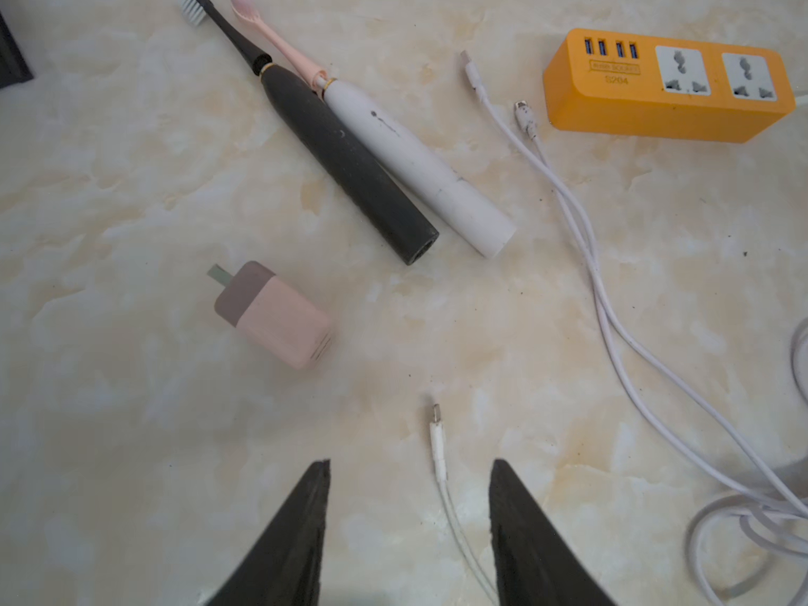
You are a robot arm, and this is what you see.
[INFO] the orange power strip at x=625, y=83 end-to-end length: 165 mm
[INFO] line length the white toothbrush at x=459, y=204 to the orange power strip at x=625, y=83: 133 mm
